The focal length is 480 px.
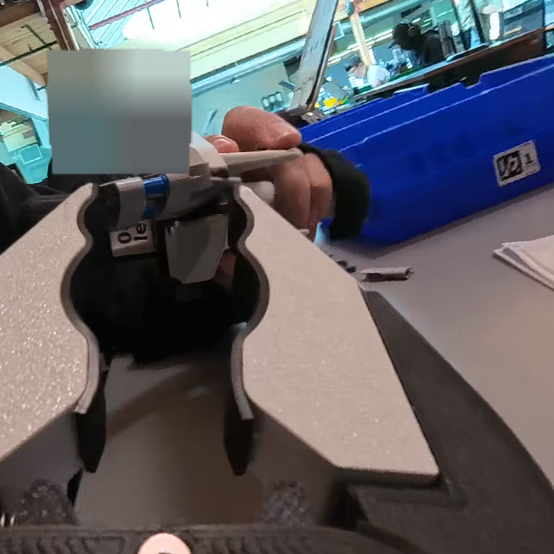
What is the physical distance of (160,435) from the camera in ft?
0.931

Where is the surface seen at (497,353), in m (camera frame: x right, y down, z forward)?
(0.102, 0.035, 0.278)

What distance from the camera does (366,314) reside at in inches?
3.70

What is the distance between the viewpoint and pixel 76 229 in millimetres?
100

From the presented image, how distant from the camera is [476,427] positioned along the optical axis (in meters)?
0.079

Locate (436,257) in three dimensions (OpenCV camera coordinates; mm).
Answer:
(117, -20, 422)

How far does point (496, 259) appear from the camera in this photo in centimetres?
38.5

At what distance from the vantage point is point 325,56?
1.302 metres

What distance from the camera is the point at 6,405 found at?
0.065 m

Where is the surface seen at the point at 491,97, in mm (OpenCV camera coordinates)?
(177, -162, 463)

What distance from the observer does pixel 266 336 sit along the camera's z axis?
0.085 metres

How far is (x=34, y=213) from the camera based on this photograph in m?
0.370
